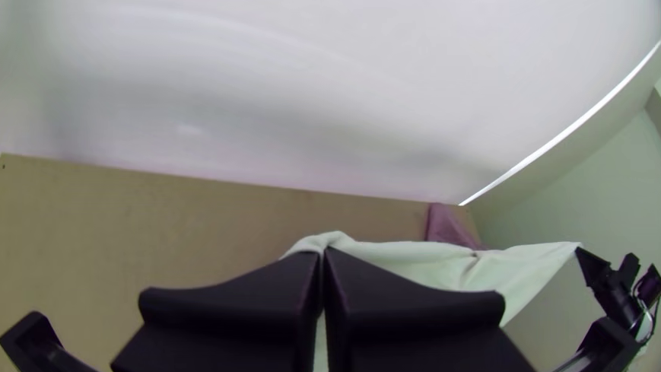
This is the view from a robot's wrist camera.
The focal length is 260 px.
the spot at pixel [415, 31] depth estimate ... 29.3 cm.
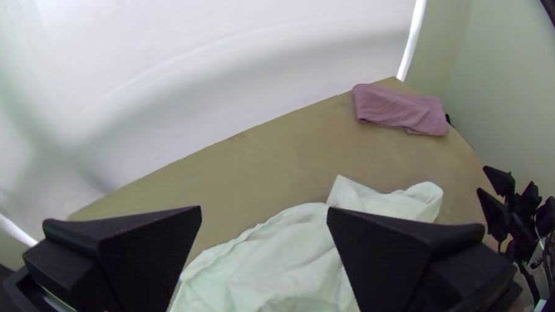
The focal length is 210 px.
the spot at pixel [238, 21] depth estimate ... 37.6 cm.
